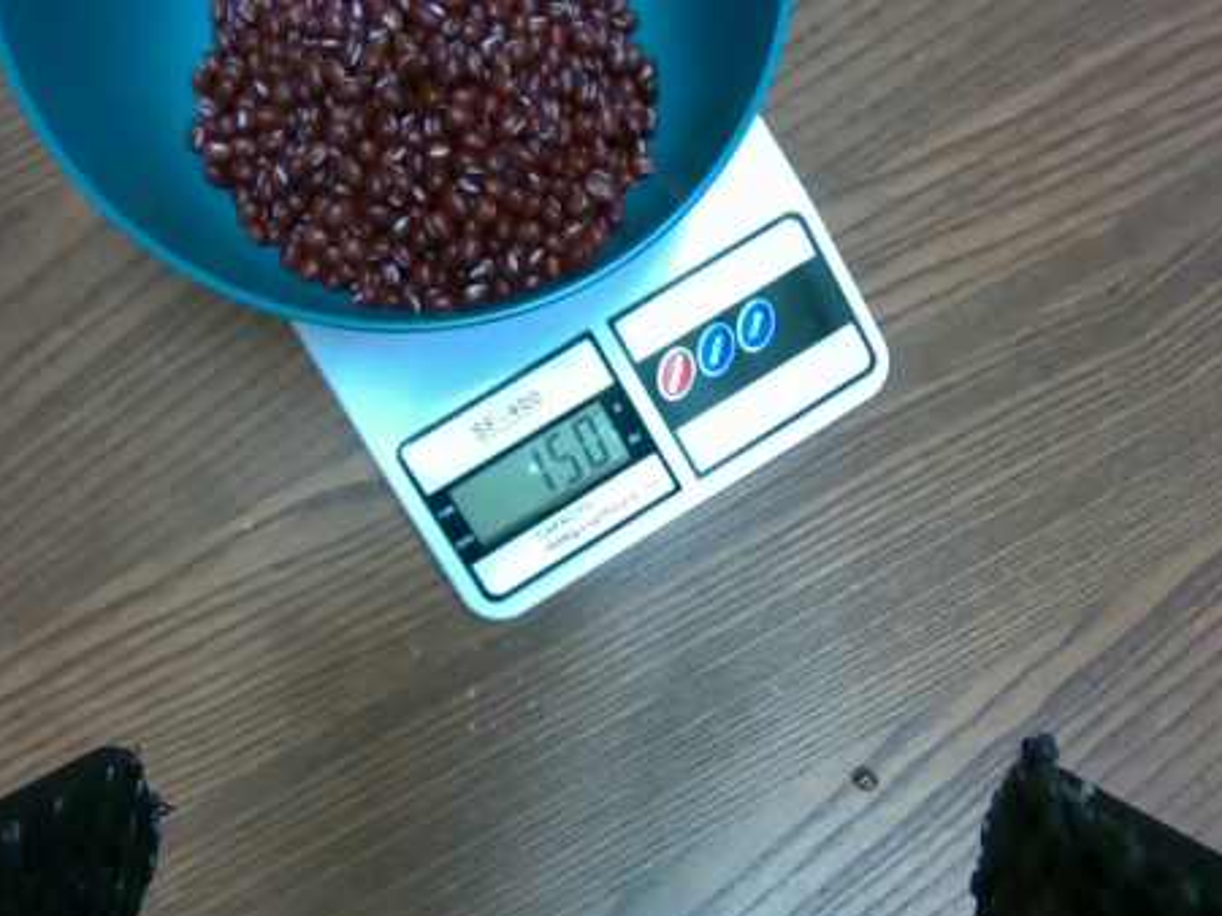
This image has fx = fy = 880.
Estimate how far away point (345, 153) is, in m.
0.221
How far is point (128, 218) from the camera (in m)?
0.177
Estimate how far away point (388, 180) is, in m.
0.217
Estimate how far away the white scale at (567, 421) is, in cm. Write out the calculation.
Physical size ≈ 15.2 cm
Edge pixels: (388, 481), (820, 222)
Apparent size = √((820 − 388)² + (481 − 222)²) = 504 px
Depth = focal length × physical size ÷ apparent size = 880 × 15.2 ÷ 504 = 26.5 cm
